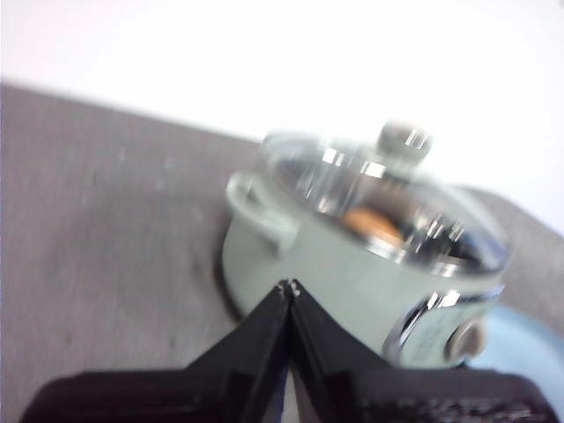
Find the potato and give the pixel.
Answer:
[372, 225]

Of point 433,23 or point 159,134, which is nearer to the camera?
point 159,134

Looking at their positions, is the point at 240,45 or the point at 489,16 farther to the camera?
the point at 489,16

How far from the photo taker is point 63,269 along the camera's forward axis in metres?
0.34

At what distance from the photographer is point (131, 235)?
0.41 m

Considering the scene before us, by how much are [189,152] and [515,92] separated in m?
0.81

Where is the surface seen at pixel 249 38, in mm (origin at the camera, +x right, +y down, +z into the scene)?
(-70, -317, 732)

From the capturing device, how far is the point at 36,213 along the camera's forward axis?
1.296 ft

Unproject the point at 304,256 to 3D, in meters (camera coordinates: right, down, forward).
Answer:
(0.011, 0.032, 0.287)

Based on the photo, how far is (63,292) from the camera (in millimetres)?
321

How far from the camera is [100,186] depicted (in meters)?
0.48

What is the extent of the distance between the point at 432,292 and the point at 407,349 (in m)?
0.05

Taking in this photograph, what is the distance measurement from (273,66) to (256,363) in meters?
0.76

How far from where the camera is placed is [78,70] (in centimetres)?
66.9

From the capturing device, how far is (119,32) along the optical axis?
0.66 metres

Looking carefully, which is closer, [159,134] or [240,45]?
[159,134]

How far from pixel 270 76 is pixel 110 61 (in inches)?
11.17

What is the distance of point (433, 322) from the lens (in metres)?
0.28
